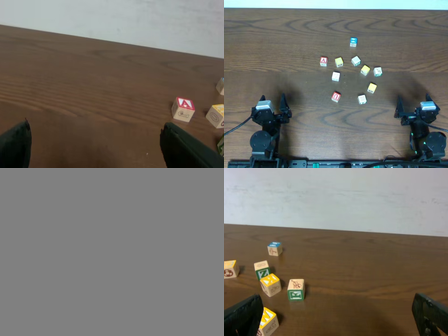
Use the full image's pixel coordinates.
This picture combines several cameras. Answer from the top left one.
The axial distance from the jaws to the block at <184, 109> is nineteen centimetres.
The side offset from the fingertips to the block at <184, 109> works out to sixteen centimetres to the right.
